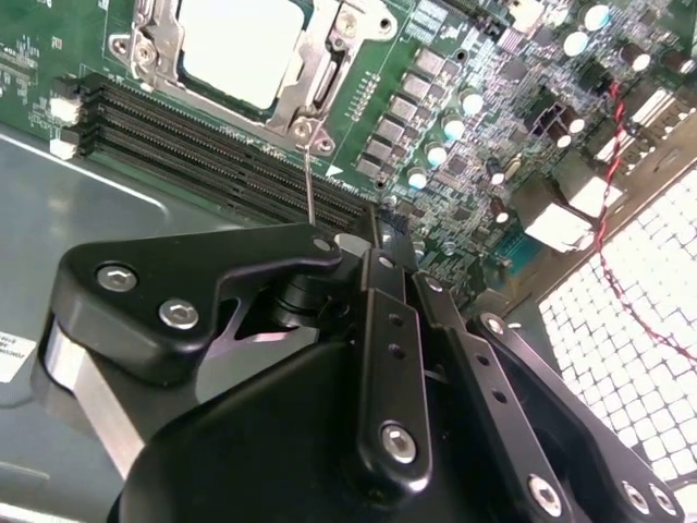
Operator: Which is the far one, the cpu located at (x=241, y=44) or the thin metal rod located at (x=309, y=192)?
Robot: the thin metal rod
Operator: Is the surface at (x=573, y=138) more than 27 centimeters from where the picture was taken? Return a boolean.
Robot: false
Operator: Range to the surface at (x=23, y=148)? Use cm. No need to be exact.
Robot: ~20 centimeters
Operator: Determine the distance from the thin metal rod located at (x=309, y=192) to the surface at (x=231, y=319). Use cm. No need to be exact.
Robot: ~12 centimeters
Operator: depth from camera for the perforated metal panel located at (x=642, y=294)
Use cm. No need to be exact.
Robot: ~15 centimeters
